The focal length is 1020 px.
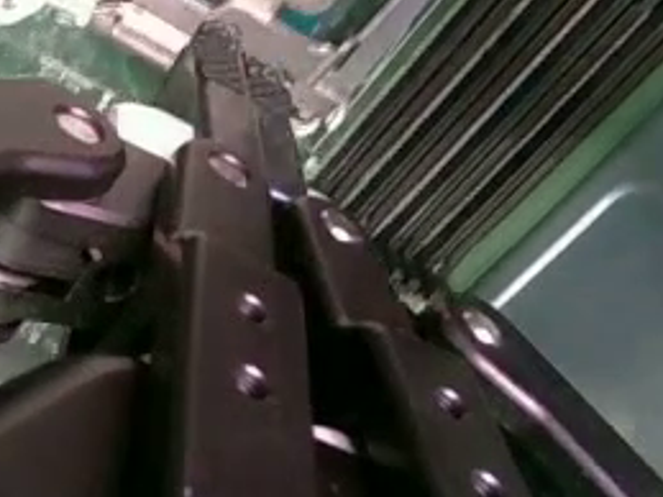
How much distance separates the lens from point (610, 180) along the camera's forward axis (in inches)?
8.46

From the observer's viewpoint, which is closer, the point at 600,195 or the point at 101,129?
the point at 101,129

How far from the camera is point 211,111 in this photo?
140mm

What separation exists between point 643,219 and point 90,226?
0.127 metres

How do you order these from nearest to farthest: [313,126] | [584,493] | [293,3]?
[584,493] < [293,3] < [313,126]

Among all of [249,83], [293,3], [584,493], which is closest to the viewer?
[584,493]

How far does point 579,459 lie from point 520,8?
0.107 metres

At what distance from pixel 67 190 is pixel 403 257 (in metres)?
0.122

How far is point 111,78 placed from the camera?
0.192m

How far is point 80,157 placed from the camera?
109mm

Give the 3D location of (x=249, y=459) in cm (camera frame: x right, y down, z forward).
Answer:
(-0.6, 1.5, 7.5)

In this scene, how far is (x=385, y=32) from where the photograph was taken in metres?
0.192

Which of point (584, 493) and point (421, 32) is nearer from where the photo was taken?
point (584, 493)

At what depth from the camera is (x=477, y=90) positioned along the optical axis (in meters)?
0.201

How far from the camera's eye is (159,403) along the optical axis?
0.261ft

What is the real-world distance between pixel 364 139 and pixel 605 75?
47 millimetres

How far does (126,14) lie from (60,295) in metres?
0.083

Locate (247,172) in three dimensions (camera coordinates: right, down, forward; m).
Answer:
(-0.011, -0.010, 0.128)

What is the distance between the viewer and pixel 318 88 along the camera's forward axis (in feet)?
0.647

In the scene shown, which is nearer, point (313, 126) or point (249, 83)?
point (249, 83)

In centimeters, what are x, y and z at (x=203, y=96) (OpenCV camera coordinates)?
(-1.8, -2.2, 14.3)

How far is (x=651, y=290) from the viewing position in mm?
196

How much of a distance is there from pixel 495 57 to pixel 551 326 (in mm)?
54
